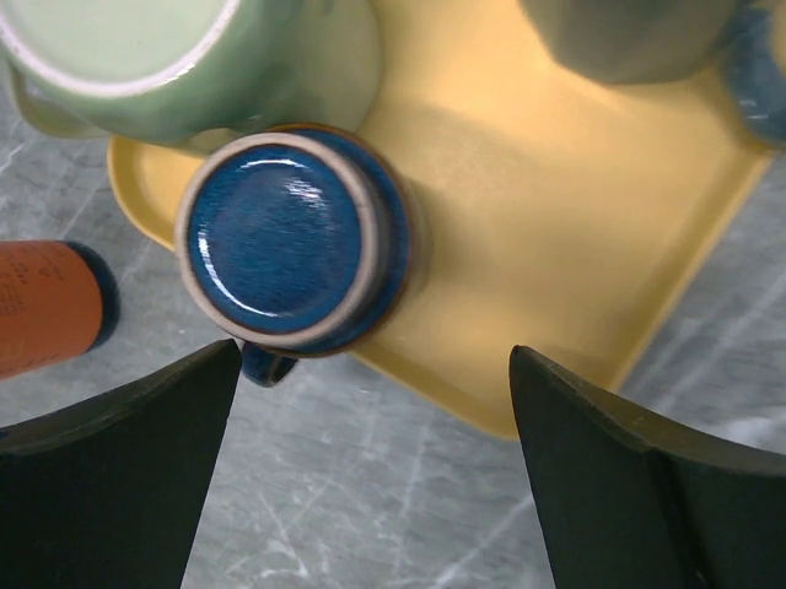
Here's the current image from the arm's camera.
Input: Suppose a cable pulls the mug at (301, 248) and the handle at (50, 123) toward the lens at the same speed. Does the handle arrive first?
Output: no
Input: As seen from the camera, a string stretched from the gripper to the handle would run in which direction, right or left?
Output: left
Input: If the mug were shoved sideways into the handle, which side of the mug would take the hit, right or left, as the camera sees it?
Output: left
Input: With scissors working up from the picture's bottom, which of the mug or the handle do they reach first?
Output: the mug
